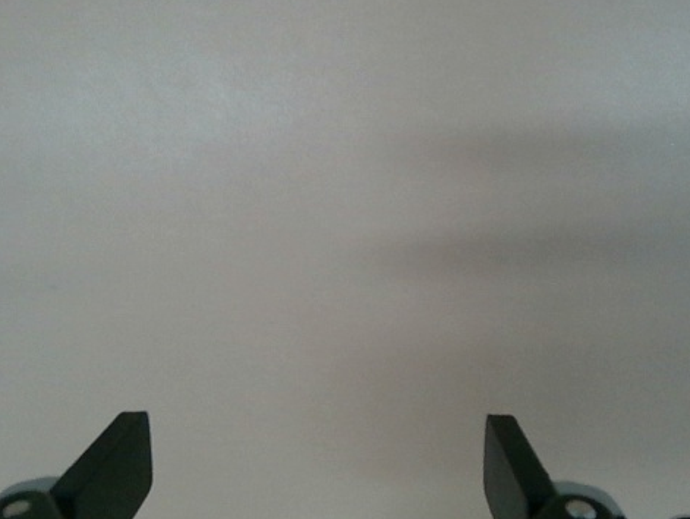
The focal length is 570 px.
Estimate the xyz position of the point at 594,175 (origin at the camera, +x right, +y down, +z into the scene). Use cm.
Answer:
(22.1, -7.5, 49.8)

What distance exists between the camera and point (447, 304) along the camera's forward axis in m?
0.538

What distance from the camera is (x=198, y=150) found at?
51.5cm

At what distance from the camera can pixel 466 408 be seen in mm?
574

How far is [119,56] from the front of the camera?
1.637 feet

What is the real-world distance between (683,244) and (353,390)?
336 mm

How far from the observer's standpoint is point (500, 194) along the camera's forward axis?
0.508 m

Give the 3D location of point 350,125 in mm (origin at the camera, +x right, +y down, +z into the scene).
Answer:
(5, -119, 501)

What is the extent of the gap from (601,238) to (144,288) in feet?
1.414

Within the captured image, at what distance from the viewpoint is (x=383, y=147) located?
504 mm

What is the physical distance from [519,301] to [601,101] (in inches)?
7.55

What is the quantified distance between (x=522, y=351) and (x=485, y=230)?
0.407ft

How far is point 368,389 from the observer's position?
1.849 ft

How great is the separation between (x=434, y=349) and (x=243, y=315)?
0.612ft

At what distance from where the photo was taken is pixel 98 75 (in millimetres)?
504

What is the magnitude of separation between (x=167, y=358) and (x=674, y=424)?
50.0 cm

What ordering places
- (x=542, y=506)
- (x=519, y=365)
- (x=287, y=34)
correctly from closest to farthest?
(x=542, y=506), (x=287, y=34), (x=519, y=365)

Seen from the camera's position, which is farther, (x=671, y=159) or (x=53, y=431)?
(x=53, y=431)

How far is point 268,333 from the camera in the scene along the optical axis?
0.556m

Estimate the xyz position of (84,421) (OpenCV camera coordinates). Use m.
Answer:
(-0.276, 0.171, 0.611)

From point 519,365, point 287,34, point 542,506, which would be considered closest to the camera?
point 542,506

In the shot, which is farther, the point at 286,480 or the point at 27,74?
the point at 286,480

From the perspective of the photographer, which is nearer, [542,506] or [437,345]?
[542,506]
